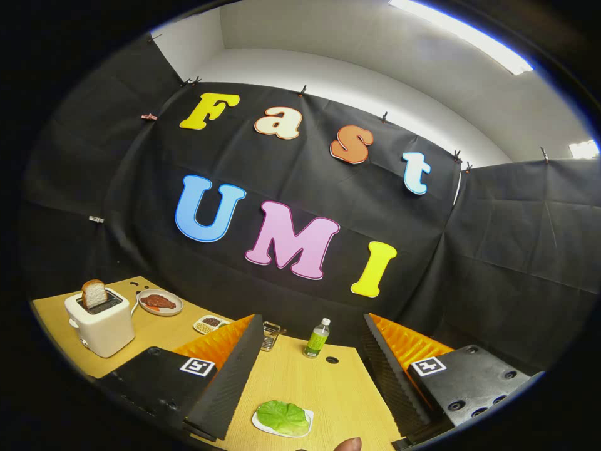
I want the one farther from the camera, the small green bottle at x=317, y=339 or point x=345, y=314.
Answer: Point x=345, y=314
i need the depth for the round plate at x=160, y=302
(Unit: cm)
Answer: 63 cm
Can you estimate how far point x=345, y=314 is from the small green bottle at x=317, y=339, in cm?
Answer: 28 cm
What's the range from the camera to point x=316, y=190, in cm?
Answer: 87 cm
